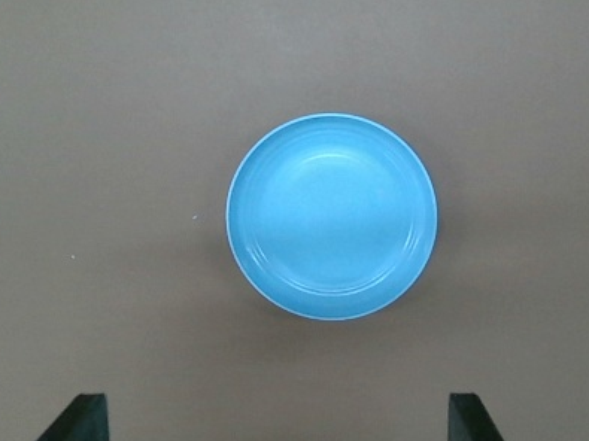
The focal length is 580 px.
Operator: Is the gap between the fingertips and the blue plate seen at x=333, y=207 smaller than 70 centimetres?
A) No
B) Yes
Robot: B
